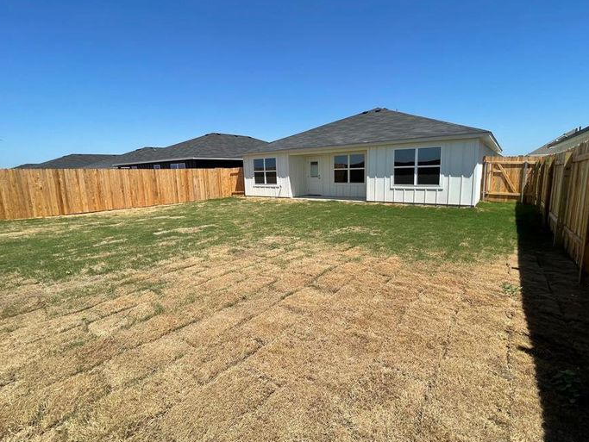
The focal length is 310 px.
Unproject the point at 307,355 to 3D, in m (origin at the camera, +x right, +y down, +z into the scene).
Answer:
(0.11, 1.10, 2.53)

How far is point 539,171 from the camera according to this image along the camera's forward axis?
33.7 feet

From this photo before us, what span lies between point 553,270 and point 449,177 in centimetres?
688

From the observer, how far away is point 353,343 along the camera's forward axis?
268 cm

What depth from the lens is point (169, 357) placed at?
257 centimetres

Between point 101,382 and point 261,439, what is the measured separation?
1.34 m

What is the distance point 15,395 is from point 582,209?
6388 mm

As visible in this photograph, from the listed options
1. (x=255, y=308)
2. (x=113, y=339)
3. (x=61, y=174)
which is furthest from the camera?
(x=61, y=174)

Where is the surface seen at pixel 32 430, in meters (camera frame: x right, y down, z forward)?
(-1.57, 1.25, 1.90)

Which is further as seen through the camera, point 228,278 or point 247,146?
point 247,146

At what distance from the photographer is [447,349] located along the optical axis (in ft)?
8.30

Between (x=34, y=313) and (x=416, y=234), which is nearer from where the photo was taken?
(x=34, y=313)

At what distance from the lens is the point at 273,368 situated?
2381 millimetres

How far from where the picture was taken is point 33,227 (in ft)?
32.0

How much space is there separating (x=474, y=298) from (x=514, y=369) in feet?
4.21

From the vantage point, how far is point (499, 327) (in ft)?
9.27

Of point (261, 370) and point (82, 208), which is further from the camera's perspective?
point (82, 208)

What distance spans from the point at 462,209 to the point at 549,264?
5805 millimetres

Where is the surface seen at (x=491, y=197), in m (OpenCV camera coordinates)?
(8.76, -1.04, 13.29)

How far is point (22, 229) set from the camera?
367 inches

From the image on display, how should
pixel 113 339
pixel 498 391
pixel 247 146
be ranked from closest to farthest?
1. pixel 498 391
2. pixel 113 339
3. pixel 247 146

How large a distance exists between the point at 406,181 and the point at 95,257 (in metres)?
10.1

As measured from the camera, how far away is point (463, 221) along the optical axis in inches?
317
